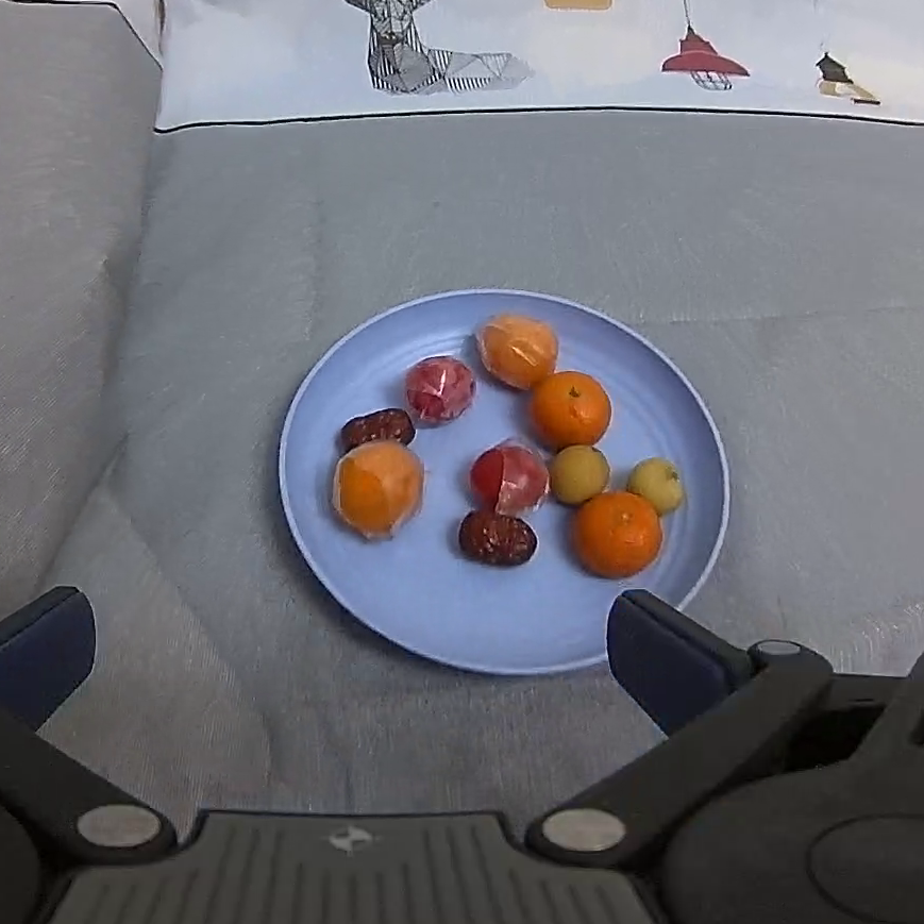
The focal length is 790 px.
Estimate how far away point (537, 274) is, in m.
0.427
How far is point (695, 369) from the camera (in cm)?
38.3
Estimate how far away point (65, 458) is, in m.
0.278
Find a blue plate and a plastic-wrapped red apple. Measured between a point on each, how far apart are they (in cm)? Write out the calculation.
Blue plate: at (536, 617), depth ~ 30.6 cm
Plastic-wrapped red apple: at (435, 387), depth ~ 34.9 cm
Offset in the image plane ~ 10.1 cm
Depth offset = 34.9 - 30.6 = 4.3 cm
Straight-line distance = sqrt(offset in the image plane**2 + depth offset**2) = sqrt(10.1**2 + 4.3**2) = 11.0 cm
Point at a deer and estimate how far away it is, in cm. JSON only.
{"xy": [400, 65], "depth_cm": 55.7}
